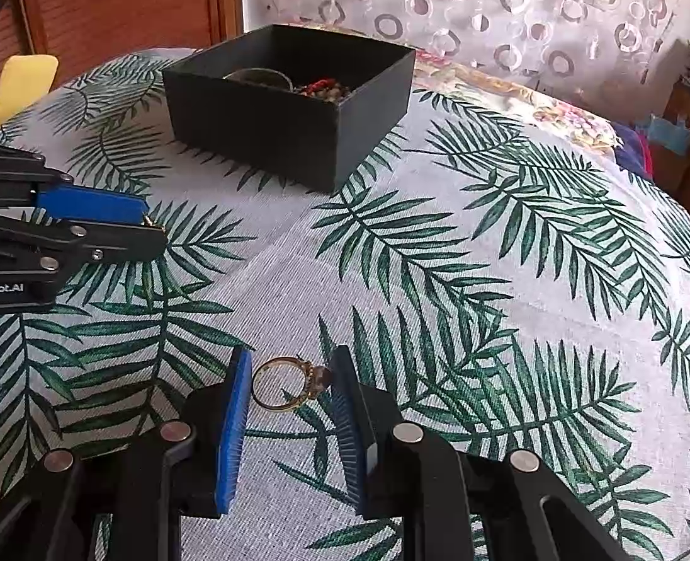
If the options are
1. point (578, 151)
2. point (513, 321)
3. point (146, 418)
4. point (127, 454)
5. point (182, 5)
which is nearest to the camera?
point (127, 454)

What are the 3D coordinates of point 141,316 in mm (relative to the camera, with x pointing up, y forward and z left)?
(-16, 153, 88)

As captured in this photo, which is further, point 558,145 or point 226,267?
point 558,145

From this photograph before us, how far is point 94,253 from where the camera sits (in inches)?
5.28

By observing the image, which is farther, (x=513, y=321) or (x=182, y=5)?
(x=182, y=5)

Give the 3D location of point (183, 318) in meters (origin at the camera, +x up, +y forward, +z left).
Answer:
(-0.017, 0.155, 0.068)

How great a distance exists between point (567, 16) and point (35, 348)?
2.172 m

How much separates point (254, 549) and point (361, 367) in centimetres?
7.9

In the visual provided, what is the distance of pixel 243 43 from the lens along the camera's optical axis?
251 millimetres

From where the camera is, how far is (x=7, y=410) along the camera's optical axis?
4.40 inches

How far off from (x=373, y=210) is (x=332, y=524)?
0.155m

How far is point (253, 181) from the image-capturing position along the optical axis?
21.7cm

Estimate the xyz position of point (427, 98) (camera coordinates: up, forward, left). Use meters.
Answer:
(0.160, 0.315, -0.078)

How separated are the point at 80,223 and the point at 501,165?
0.260 metres

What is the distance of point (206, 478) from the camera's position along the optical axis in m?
0.063

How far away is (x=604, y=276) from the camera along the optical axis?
19.4 centimetres

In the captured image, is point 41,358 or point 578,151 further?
point 578,151

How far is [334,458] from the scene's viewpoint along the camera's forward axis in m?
0.126

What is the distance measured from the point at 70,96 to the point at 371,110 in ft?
1.113

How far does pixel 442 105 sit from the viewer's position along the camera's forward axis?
0.309 m

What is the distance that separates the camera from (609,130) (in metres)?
1.024

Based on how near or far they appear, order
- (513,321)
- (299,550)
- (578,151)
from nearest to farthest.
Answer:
(299,550)
(513,321)
(578,151)

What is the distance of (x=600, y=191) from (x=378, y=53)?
201 mm
